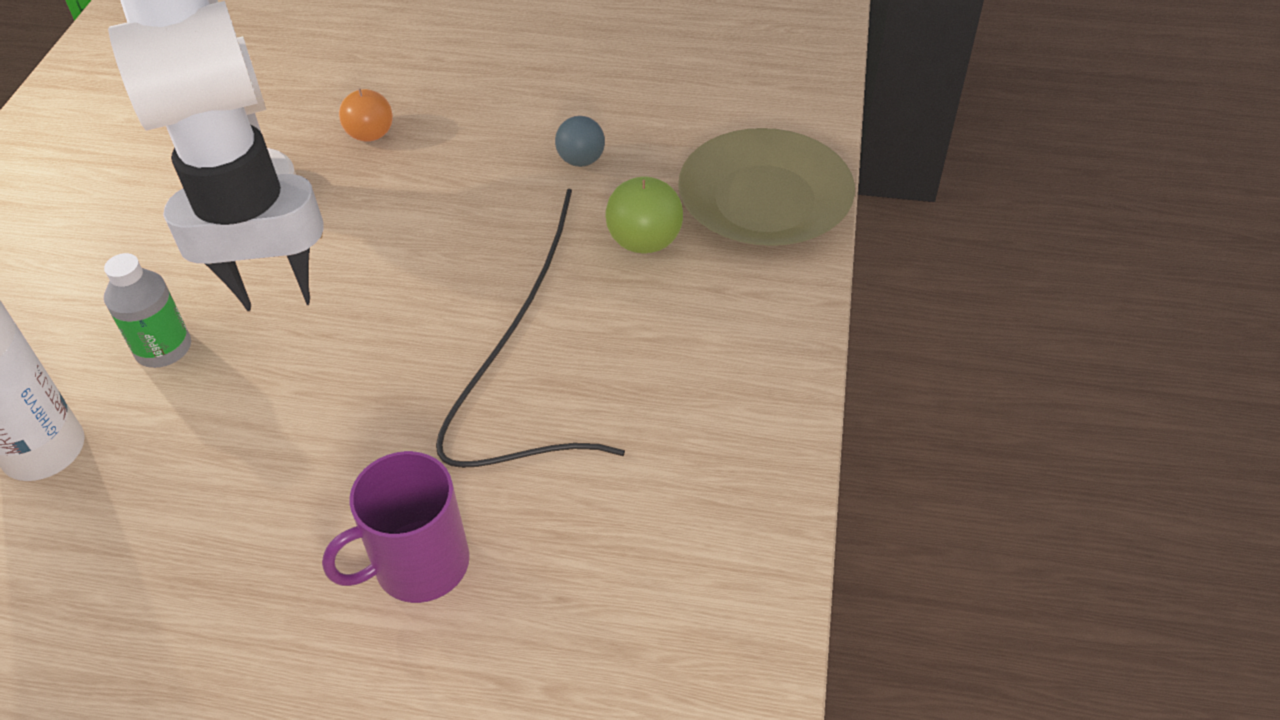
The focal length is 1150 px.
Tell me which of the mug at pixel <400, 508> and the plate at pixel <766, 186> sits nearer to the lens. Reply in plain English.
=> The mug is closest.
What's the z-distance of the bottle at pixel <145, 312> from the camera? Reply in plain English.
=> I'd estimate 1077 millimetres.
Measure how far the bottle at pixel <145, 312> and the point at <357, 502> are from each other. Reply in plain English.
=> Best guess: 326 millimetres.
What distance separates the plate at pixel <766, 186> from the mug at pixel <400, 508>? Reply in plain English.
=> My estimate is 558 millimetres.
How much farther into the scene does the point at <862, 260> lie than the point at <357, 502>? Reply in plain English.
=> Around 1177 millimetres deeper.
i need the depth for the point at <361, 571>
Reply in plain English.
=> Roughly 949 millimetres from the viewpoint.
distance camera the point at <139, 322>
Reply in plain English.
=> I'd say 1082 millimetres.
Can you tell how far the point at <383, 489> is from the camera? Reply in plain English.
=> It's 954 millimetres away.
